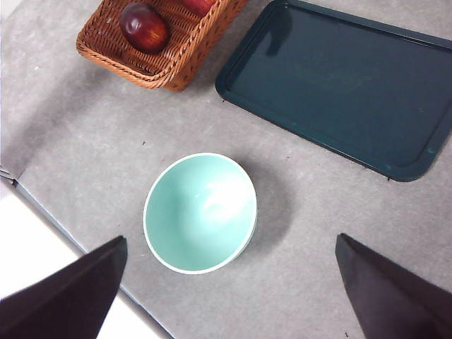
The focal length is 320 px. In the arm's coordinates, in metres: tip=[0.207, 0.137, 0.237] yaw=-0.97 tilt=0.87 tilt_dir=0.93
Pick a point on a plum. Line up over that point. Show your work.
Plum: at (145, 27)
Spot straight below the gripper: (309, 288)
Gap right in the picture ≈ -0.174 m
Gap up in the picture ≈ 0.326 m
Picture right, in the arm's axes = (cos(yaw), sin(yaw)) = (cos(-0.97), sin(-0.97)) = (0.565, -0.825)
Picture up, in the arm's axes = (-sin(yaw), cos(yaw)) = (0.825, 0.565)
Move = gap right × picture right + gap up × picture up = -0.174 × (0.565, -0.825) + 0.326 × (0.825, 0.565) = (0.171, 0.328) m
Target = tip + move = (0.207, 0.137) + (0.171, 0.328) = (0.378, 0.465) m
Length of the move = √(0.171² + 0.328²) = 0.370 m
Lined up before moving (within 0.02 m)? 0.370 ≥ 0.02, so no
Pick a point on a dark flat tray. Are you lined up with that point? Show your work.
Dark flat tray: at (339, 85)
Spot straight below the gripper: (309, 288)
Gap right in the picture ≈ 0.056 m
Gap up in the picture ≈ 0.218 m
Picture right, in the arm's axes = (cos(yaw), sin(yaw)) = (cos(-0.97), sin(-0.97)) = (0.565, -0.825)
Picture up, in the arm's axes = (-sin(yaw), cos(yaw)) = (0.825, 0.565)
Move = gap right × picture right + gap up × picture up = 0.056 × (0.565, -0.825) + 0.218 × (0.825, 0.565) = (0.211, 0.077) m
Target = tip + move = (0.207, 0.137) + (0.211, 0.077) = (0.418, 0.214) m
Length of the move = √(0.211² + 0.077²) = 0.225 m
Lined up (within 0.02 m)? 0.225 ≥ 0.02, so no
